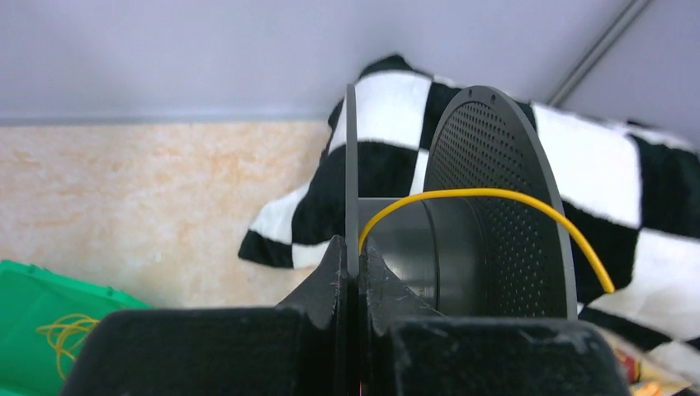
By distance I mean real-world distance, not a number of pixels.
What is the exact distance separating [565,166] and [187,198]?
0.546m

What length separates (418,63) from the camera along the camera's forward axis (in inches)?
26.93

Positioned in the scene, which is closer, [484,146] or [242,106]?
[484,146]

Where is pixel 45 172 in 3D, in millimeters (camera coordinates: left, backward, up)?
(473, -538, 40)

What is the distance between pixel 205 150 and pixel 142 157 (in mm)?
98

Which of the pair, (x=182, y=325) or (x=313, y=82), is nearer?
(x=182, y=325)

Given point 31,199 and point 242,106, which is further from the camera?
point 242,106

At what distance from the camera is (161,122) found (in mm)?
628

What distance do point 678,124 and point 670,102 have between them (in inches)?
1.62

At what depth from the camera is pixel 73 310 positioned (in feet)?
1.419

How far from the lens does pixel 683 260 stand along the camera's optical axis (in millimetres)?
458

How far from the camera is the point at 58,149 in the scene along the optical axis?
1.845 ft

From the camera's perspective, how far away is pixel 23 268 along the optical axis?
1.276 feet

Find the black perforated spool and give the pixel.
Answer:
(495, 181)

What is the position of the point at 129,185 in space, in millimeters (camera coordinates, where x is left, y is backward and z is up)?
(353, -552, 20)

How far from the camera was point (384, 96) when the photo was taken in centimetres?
50.9

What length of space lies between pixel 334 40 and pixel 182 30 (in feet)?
0.780

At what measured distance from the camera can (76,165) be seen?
1.812 feet
